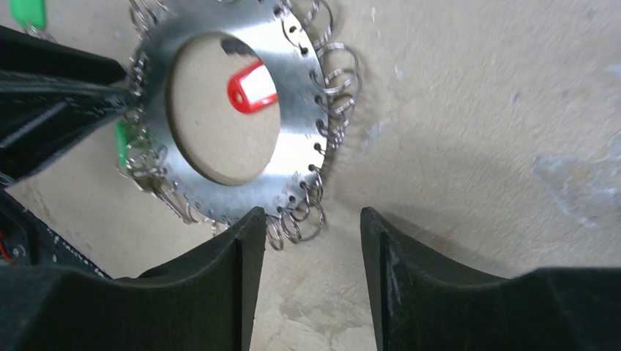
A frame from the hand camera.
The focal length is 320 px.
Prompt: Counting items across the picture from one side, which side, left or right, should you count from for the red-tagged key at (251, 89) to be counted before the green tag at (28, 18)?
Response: right

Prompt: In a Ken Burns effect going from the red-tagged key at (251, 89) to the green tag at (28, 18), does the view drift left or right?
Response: left

